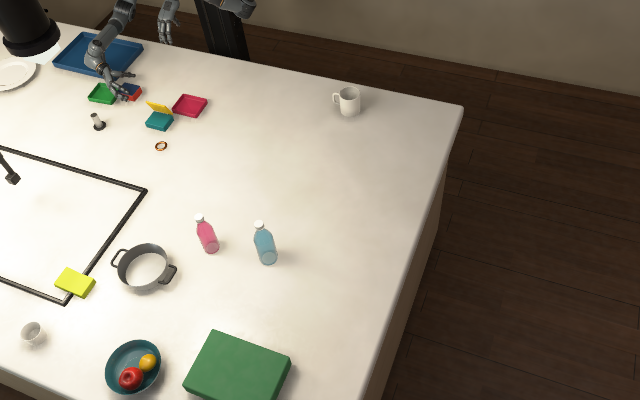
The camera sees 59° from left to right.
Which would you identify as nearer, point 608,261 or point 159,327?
point 159,327

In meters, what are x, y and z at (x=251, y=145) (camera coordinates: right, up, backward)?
(-0.290, 0.231, -2.376)

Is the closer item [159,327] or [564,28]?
[159,327]

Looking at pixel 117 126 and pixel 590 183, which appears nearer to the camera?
pixel 117 126

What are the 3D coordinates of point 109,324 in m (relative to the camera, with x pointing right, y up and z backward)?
(-0.721, -0.427, -1.923)

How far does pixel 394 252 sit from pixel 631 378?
4.736 ft

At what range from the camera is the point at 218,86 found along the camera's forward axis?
103.18 inches

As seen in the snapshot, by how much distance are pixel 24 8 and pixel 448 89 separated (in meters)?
3.066

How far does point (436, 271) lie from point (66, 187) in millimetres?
1850

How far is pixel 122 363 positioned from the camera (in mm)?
1821

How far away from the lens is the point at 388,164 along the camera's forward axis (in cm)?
225.1

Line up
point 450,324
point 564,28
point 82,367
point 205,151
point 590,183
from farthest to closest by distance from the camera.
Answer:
point 564,28 → point 590,183 → point 450,324 → point 205,151 → point 82,367

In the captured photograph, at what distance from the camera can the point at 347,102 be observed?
235.7 cm

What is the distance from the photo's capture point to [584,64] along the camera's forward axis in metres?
3.609

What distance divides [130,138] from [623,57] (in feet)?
9.698

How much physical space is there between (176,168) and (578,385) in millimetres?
2051

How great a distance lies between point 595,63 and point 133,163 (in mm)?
2904

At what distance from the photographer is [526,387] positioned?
101.96 inches

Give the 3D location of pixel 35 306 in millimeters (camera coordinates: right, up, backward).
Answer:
(-1009, -378, -1989)

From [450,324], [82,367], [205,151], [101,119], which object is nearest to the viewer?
[82,367]

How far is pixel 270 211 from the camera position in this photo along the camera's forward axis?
2.158 metres

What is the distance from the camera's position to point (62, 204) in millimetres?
2264

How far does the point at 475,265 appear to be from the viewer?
2.993 meters
